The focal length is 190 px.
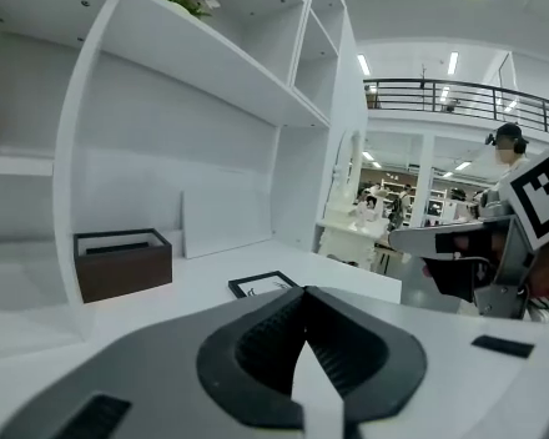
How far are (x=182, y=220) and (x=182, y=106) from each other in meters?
0.328

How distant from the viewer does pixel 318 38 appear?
481mm

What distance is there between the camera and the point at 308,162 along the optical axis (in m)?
0.714

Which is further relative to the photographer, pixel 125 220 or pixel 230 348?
pixel 125 220

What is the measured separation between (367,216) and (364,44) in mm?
4420

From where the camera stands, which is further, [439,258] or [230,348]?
[439,258]

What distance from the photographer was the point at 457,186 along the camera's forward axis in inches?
127.93

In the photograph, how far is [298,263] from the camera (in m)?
0.648

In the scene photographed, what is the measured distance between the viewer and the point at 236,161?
664 mm

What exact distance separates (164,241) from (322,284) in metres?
0.426

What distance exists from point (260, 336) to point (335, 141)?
1.452m

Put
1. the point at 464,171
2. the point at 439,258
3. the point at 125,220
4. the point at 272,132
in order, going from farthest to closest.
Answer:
the point at 464,171, the point at 272,132, the point at 125,220, the point at 439,258

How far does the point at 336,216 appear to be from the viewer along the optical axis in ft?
4.532

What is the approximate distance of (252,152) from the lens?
2.341 feet

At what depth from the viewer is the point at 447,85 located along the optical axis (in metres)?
2.392

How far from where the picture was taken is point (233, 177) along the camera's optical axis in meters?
0.676

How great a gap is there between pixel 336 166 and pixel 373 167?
3.611 meters

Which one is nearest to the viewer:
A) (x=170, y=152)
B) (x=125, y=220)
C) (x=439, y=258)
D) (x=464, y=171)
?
(x=439, y=258)

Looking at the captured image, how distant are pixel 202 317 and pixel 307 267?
0.573 metres

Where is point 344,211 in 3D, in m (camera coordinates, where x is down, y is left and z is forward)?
(-0.054, -0.534, 1.369)

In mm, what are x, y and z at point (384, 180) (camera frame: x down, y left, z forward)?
(-935, -2750, 4136)

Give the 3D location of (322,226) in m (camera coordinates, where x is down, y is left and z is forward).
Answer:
(0.056, -0.358, 1.388)
